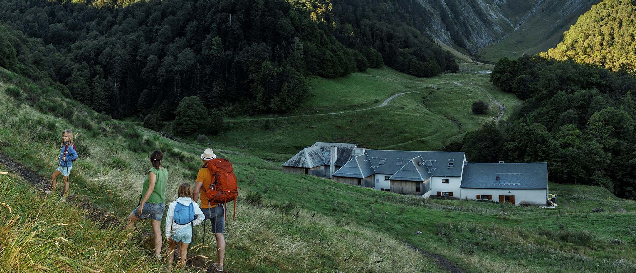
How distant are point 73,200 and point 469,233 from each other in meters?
20.3

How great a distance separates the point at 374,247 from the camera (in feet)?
40.4

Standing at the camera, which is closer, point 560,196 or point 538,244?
point 538,244

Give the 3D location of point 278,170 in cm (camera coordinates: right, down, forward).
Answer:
(-473, 405, 4342)

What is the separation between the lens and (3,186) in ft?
18.4

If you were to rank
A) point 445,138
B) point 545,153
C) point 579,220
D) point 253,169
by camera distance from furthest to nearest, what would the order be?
point 445,138, point 545,153, point 253,169, point 579,220

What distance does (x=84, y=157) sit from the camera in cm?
1265

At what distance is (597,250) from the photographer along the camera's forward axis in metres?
19.4

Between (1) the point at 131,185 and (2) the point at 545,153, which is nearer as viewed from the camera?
(1) the point at 131,185

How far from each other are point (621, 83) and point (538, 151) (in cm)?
3814

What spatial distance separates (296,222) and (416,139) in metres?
64.1

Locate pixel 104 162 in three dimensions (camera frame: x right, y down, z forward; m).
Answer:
(-7.64, 0.95, 12.88)

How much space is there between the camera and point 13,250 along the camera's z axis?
3758 mm

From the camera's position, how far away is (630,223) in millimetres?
25894

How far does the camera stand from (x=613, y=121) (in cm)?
5932

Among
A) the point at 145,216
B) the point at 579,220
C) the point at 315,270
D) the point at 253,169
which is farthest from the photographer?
the point at 253,169

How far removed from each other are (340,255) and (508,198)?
1650 inches

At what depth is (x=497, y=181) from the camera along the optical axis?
45907 mm

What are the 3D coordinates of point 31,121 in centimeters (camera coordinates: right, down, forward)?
(-1139, -59, 1426)

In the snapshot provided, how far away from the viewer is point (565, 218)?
92.1ft

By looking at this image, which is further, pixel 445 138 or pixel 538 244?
pixel 445 138

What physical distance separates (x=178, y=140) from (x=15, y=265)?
70684 mm

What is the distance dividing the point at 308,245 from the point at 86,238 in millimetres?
5645
